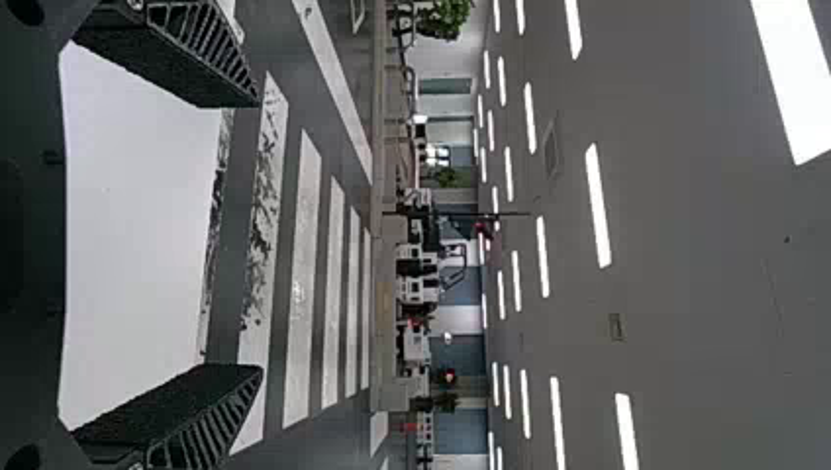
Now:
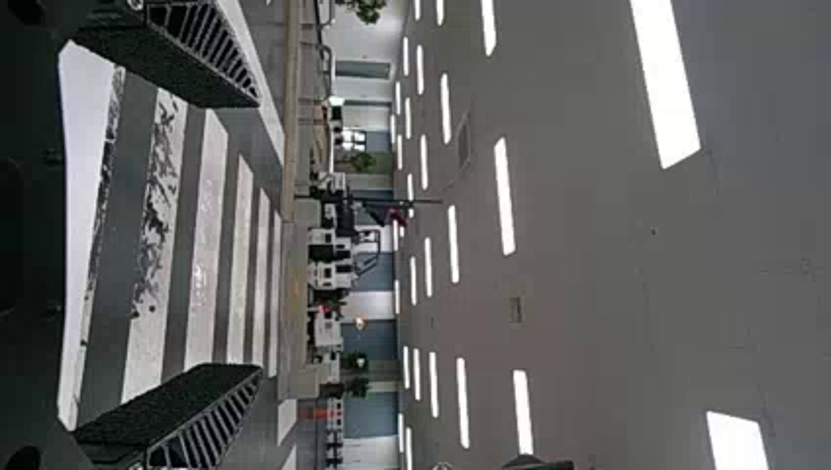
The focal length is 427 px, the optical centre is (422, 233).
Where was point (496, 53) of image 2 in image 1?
[583, 57]
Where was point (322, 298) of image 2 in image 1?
[410, 312]
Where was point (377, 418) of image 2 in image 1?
[466, 434]
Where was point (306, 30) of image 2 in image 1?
[390, 53]
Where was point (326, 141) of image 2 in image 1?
[411, 159]
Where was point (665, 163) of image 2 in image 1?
[799, 159]
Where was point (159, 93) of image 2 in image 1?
[260, 122]
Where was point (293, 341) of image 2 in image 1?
[383, 355]
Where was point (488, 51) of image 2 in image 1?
[575, 56]
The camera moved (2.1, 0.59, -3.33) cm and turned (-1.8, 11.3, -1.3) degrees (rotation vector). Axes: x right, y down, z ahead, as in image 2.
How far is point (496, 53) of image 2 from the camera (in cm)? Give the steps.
Same point in image 1: (583, 57)
Lens distortion: small
Without the rotation = (583, 57) rotated by (1.8, -11.3, 1.3) degrees = (498, 54)
Disparity in x = 498 - 496 = 2 px, too small to triangulate
Estimated depth ~ 489.2 cm
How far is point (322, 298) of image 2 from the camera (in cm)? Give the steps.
Same point in image 1: (410, 312)
Lens distortion: small
Without the rotation = (410, 312) rotated by (1.8, -11.3, 1.3) degrees = (323, 299)
Disparity in x = 323 - 322 = 1 px, too small to triangulate
Estimated depth ~ 1013.3 cm
